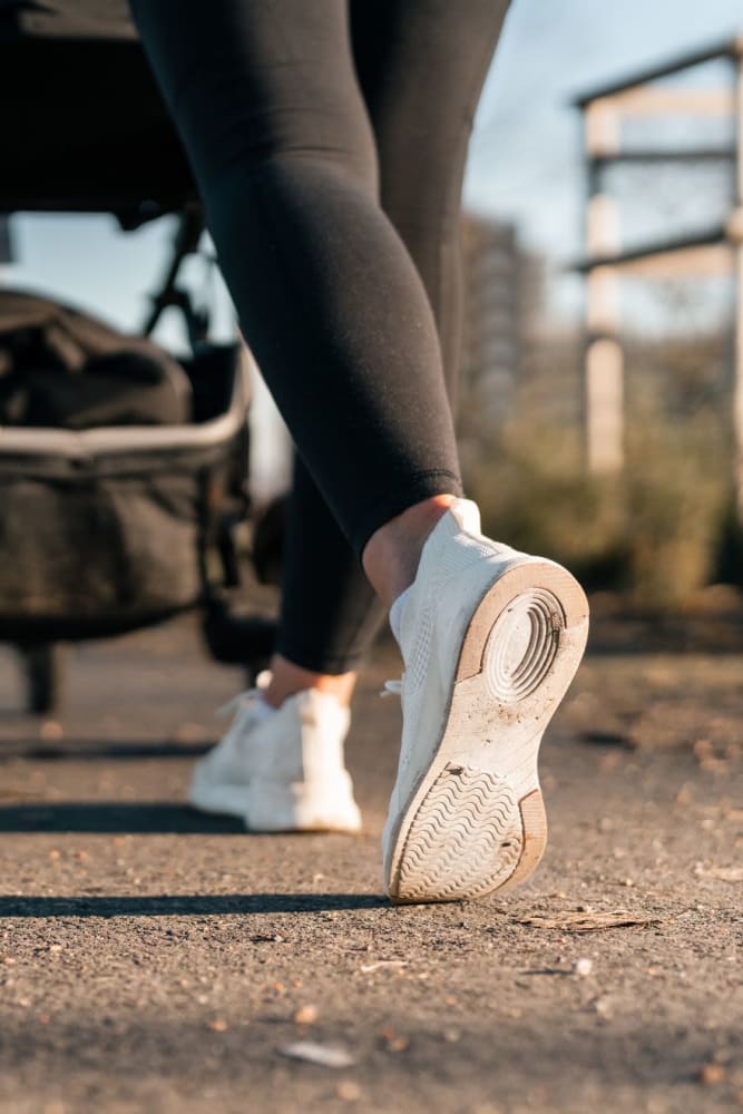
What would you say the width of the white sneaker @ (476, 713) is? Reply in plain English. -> Measured across, the white sneaker @ (476, 713) comes to 0.3 ft.
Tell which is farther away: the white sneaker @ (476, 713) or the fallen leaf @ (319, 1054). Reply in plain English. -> When the white sneaker @ (476, 713) and the fallen leaf @ (319, 1054) are compared by camera distance, the farther is the white sneaker.
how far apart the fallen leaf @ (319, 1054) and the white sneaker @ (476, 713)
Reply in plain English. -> The Euclidean distance from the fallen leaf @ (319, 1054) to the white sneaker @ (476, 713) measures 1.0 ft.
